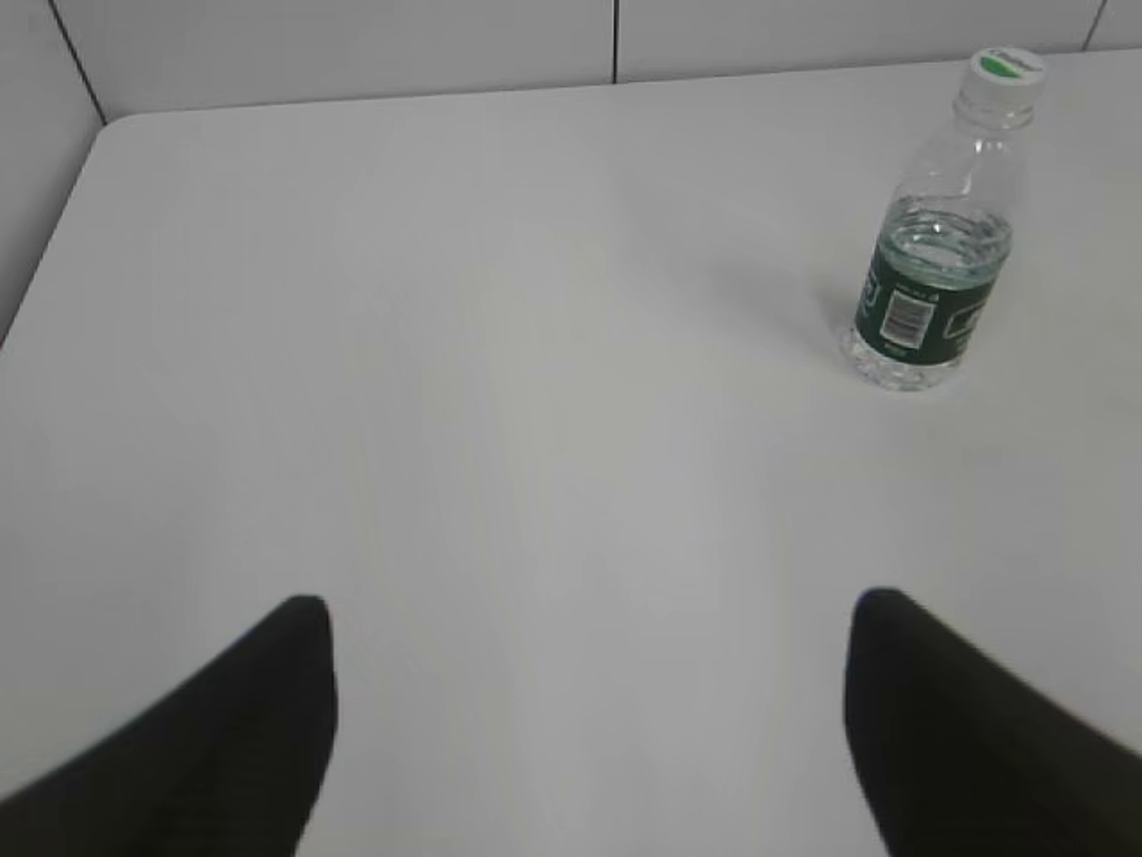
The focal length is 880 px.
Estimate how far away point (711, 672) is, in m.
0.371
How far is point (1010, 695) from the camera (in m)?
0.089
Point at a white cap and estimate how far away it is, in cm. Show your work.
Position in the image: (1005, 79)
Edges: (998, 110), (1010, 48)
Size in pixels = sqrt((1010 - 998)^2 + (110 - 48)^2) = 63 px
True size: about 2.7 cm
Distance from the camera = focal length * true size / size in pixels = 880 * 2.7 / 63 = 37.7 cm
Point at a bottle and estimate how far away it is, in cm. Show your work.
Position in the image: (946, 232)
Edges: (892, 388), (1013, 48)
Size in pixels = sqrt((1013 - 892)^2 + (388 - 48)^2) = 361 px
True size: about 17.3 cm
Distance from the camera = focal length * true size / size in pixels = 880 * 17.3 / 361 = 42.2 cm
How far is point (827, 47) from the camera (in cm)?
70.8
